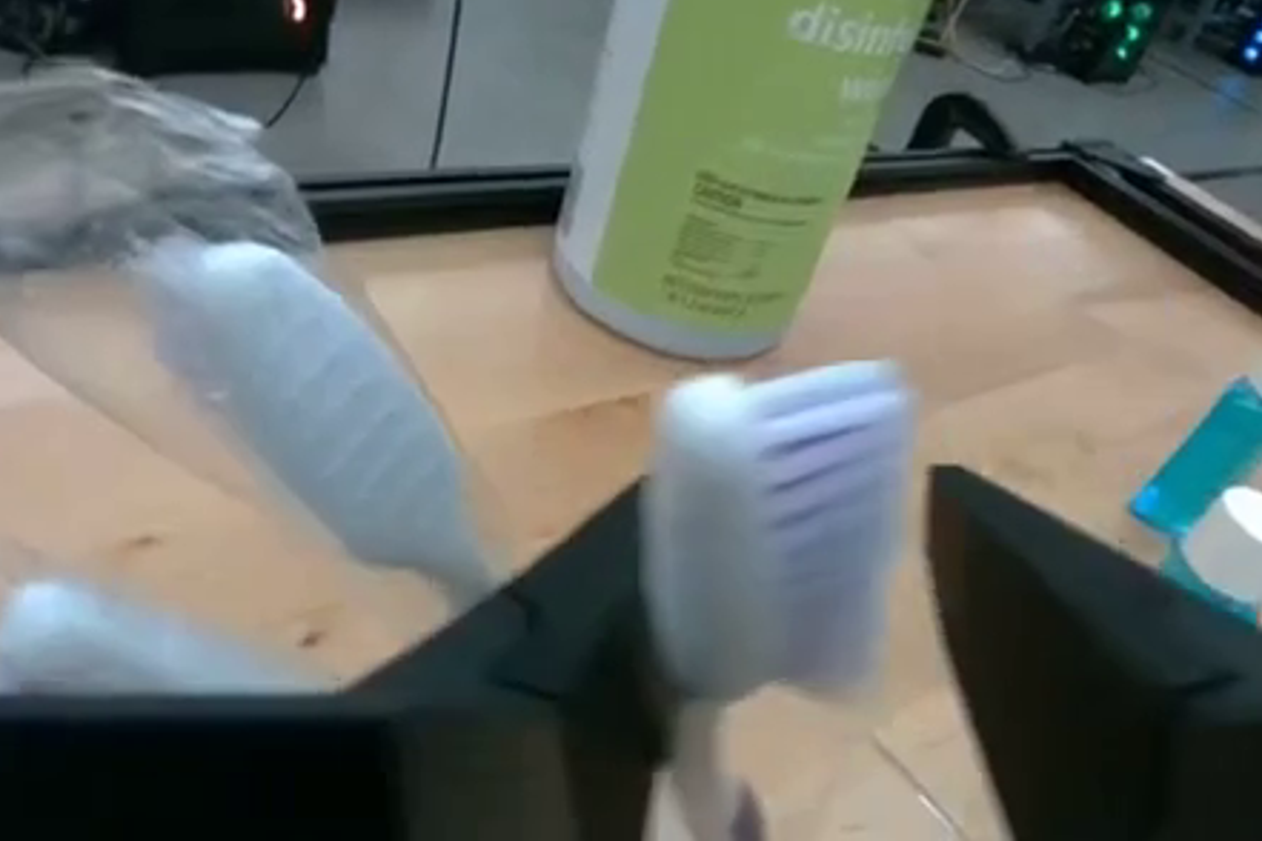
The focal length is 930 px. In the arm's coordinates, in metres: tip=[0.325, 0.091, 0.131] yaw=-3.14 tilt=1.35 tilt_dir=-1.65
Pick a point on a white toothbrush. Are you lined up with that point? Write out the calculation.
White toothbrush: pixel (762, 524)
Where the gripper would land if lowered vertically: below the picture
Error right in the picture ≈ -0.013 m
Error up in the picture ≈ -0.028 m (measured in the arm's xy plane; from this camera angle, the point appears above the landing spot)
Picture right, in the arm's axes = (cos(yaw), sin(yaw)) = (cos(-3.14), sin(-3.14)) = (-1.000, -0.002)
Picture up, in the arm's axes = (-sin(yaw), cos(yaw)) = (0.002, -1.000)
Move = error right * picture right + error up * picture up = -0.013 * (-1.000, -0.002) + (-0.028) * (0.002, -1.000) = (0.013, 0.028) m
Goal = tip + move = (0.325, 0.091) + (0.013, 0.028) = (0.338, 0.119) m
Distance to move = sqrt(0.013^2 + 0.028^2) = 0.031 m
Lined up (within 0.02 m)? 0.031 >= 0.02, so no
